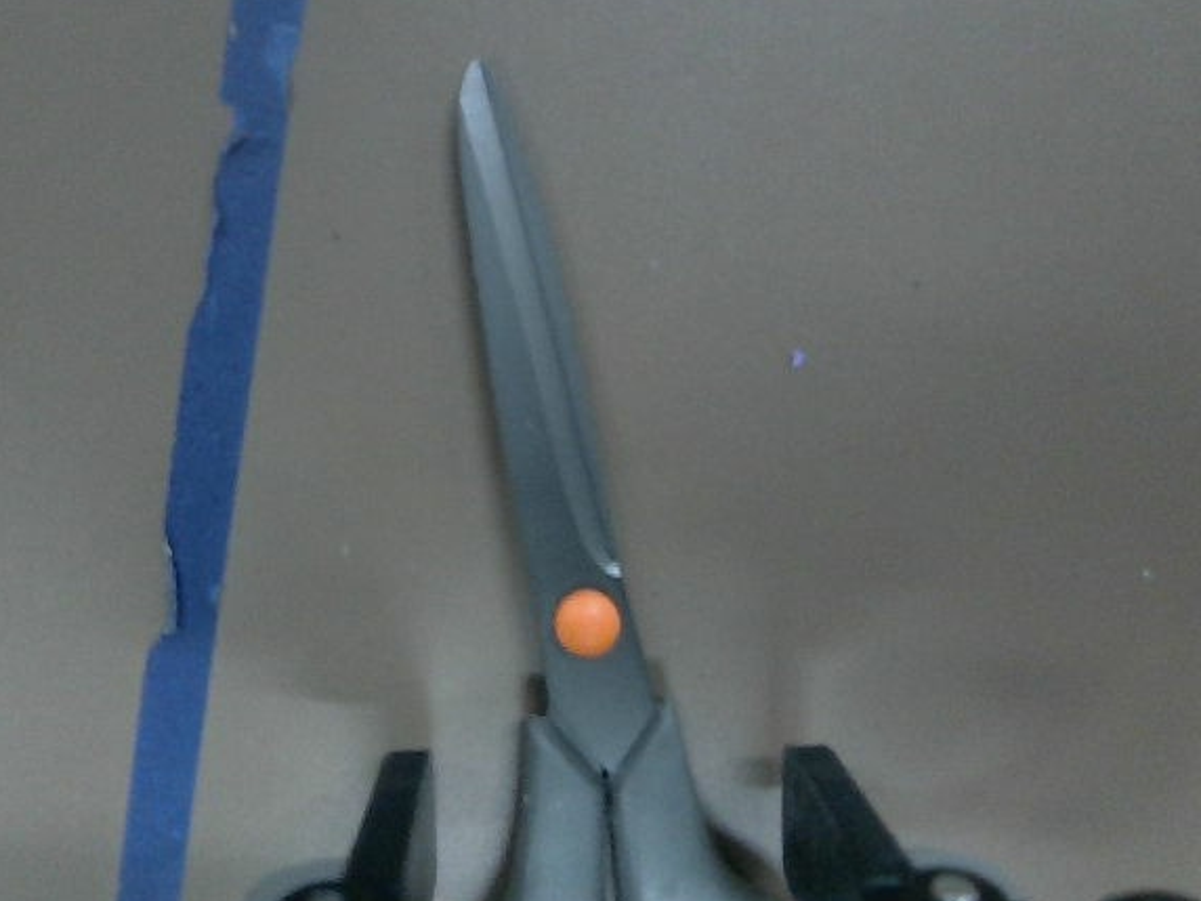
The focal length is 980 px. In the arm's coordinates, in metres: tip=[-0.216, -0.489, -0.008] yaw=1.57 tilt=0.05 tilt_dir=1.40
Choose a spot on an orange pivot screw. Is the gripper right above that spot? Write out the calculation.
Orange pivot screw: pixel (586, 624)
Going straight down, the gripper lands at: (606, 796)
Offset right in the image: about -0.004 m
Offset up in the image: about 0.032 m
Image right, in the arm's axes = (cos(yaw), sin(yaw)) = (cos(1.57), sin(1.57)) = (0.001, 1.000)
Image up, in the arm's axes = (-sin(yaw), cos(yaw)) = (-1.000, 0.001)
Move = offset right * image right + offset up * image up = -0.004 * (0.001, 1.000) + 0.032 * (-1.000, 0.001) = (-0.032, -0.004) m
Target = tip + move = (-0.216, -0.489) + (-0.032, -0.004) = (-0.248, -0.493) m
Length of the move = sqrt((-0.032)^2 + (-0.004)^2) = 0.032 m
Lined up (within 0.02 m)? 0.032 >= 0.02, so no
